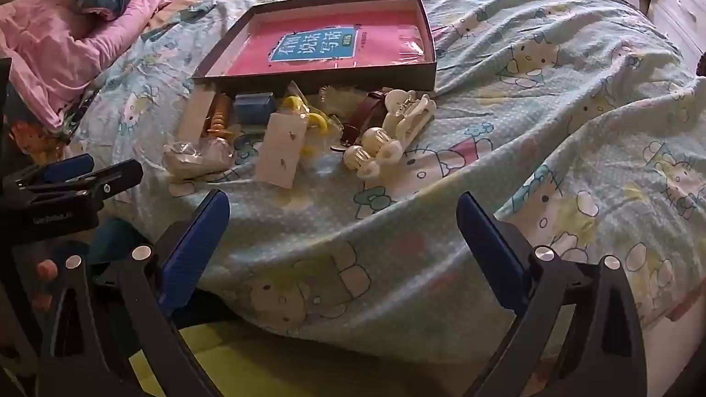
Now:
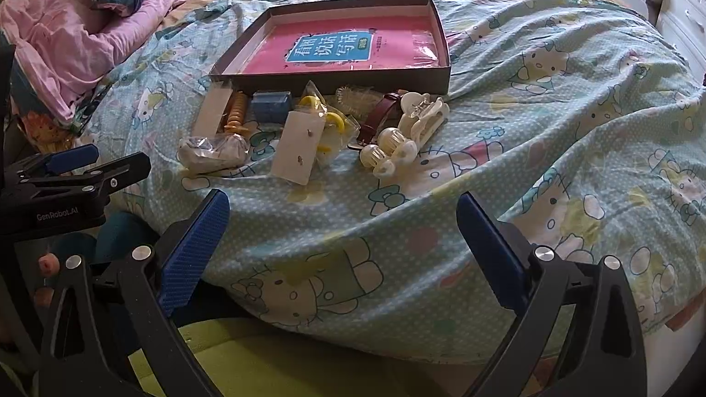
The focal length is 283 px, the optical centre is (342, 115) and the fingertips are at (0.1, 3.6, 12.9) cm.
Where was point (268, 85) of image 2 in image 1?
[252, 86]
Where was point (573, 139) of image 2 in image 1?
[564, 134]
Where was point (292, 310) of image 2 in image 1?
[282, 314]
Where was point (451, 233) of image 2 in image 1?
[440, 236]
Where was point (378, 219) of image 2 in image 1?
[363, 223]
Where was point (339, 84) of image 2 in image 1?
[323, 83]
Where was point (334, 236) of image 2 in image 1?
[320, 240]
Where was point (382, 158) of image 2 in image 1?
[366, 159]
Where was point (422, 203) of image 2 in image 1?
[408, 205]
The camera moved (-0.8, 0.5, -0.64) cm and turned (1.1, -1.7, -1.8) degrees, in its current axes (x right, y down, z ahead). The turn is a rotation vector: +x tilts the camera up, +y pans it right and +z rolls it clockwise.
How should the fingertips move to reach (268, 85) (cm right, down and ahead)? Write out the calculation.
Same point in image 1: (252, 86)
Lens distortion: small
With the camera's turn undone = (252, 86) rotated by (-1.1, 1.7, 1.8) degrees = (262, 89)
Parallax in x = 262 − 268 = -6 px, too small to triangulate
Estimated depth ≈ 32.9 cm
Right of the camera ≈ -8.9 cm
Down from the camera ≈ -3.7 cm
Offset = (right, down, depth) − fingertips = (-8.9, -3.7, 32.9) − (0.1, 3.6, 12.9) = (-9.0, -7.3, 20.0) cm
Would the fingertips close on that exact spot? no
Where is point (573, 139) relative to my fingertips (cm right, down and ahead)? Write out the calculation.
Same point in image 1: (564, 134)
Lens distortion: too large to triangulate
Estimated depth ≈ 21.6 cm
Right of the camera ≈ 23.5 cm
Down from the camera ≈ 2.4 cm
Offset = (right, down, depth) − fingertips = (23.5, 2.4, 21.6) − (0.1, 3.6, 12.9) = (23.4, -1.2, 8.7) cm
Would the fingertips close on that exact spot? no
